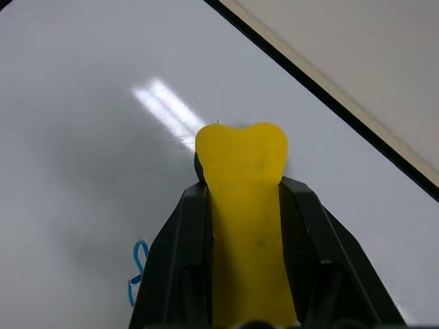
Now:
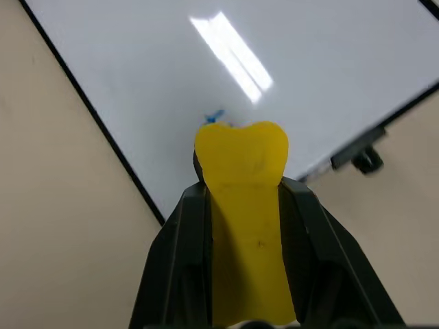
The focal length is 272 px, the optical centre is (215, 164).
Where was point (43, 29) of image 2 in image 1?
out of view
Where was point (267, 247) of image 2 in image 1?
moved
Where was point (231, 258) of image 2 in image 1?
moved
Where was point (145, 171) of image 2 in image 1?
out of view
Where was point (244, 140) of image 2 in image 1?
moved
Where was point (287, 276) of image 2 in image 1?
on the gripper
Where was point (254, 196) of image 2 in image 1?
moved
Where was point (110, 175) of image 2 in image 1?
out of view
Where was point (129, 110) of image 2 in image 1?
out of view
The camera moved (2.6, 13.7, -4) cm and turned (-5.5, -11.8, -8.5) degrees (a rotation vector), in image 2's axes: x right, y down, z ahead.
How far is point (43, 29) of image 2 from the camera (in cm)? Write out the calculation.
Same point in image 1: out of view, so can't triangulate
Estimated depth ≈ 19.9 cm
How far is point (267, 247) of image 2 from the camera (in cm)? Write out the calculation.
Same point in image 1: it moved, so can't triangulate
Estimated depth ≈ 8.5 cm
